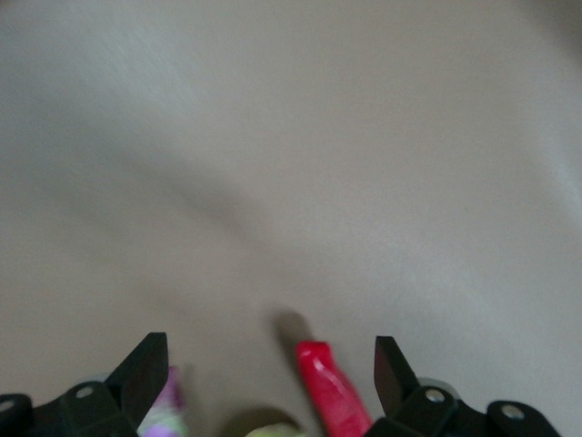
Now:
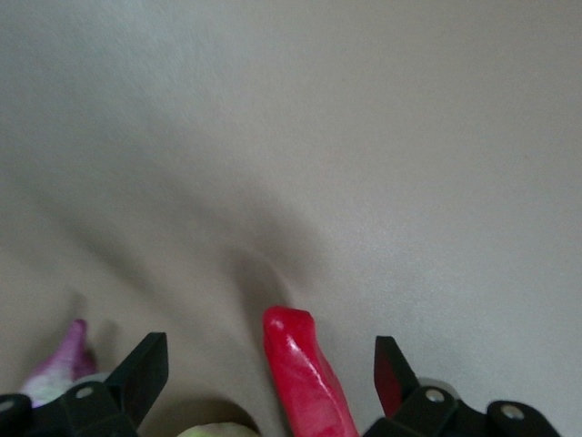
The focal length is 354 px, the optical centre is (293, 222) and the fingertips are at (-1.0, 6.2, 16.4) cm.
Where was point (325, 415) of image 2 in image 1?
[345, 410]
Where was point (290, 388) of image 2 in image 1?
[319, 394]
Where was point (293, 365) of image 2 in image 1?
[319, 379]
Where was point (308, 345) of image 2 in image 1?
[329, 363]
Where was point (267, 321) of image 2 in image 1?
[298, 351]
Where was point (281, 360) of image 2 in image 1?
[310, 376]
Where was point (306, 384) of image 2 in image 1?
[329, 390]
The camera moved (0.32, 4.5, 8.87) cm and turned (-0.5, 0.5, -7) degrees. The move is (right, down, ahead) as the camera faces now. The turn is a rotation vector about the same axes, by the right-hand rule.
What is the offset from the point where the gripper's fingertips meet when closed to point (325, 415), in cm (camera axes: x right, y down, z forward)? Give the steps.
Same point in image 1: (345, 410)
Lens distortion: small
Without the rotation = (345, 410) rotated by (0.5, -0.5, 7) degrees = (319, 411)
Parallax in x = 319 - 325 = -6 px, too small to triangulate
Depth: about 17.1 cm
Right of the camera = (x - centre x) * depth / focal length = (325 - 293) * 17.1 / 354 = 1.5 cm
Down from the camera = (y - centre y) * depth / focal length = (415 - 222) * 17.1 / 354 = 9.3 cm
From the fingertips = (right, down, depth) - fingertips = (1.5, 9.3, 17.1) - (-1.0, 6.2, 16.4) = (2.5, 3.1, 0.7) cm
Between the fingers? no
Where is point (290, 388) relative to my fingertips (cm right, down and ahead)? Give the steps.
Same point in image 1: (319, 394)
Lens distortion: small
Without the rotation = (319, 394) rotated by (0.5, -0.5, 7) degrees = (295, 392)
Parallax in x = 295 - 290 = 5 px, too small to triangulate
Depth: about 16.8 cm
Right of the camera = (x - centre x) * depth / focal length = (290 - 293) * 16.8 / 354 = -0.1 cm
Down from the camera = (y - centre y) * depth / focal length = (388 - 222) * 16.8 / 354 = 7.9 cm
From the fingertips = (right, down, depth) - fingertips = (-0.1, 7.9, 16.8) - (-1.0, 6.2, 16.4) = (0.9, 1.7, 0.4) cm
Between the fingers? maybe
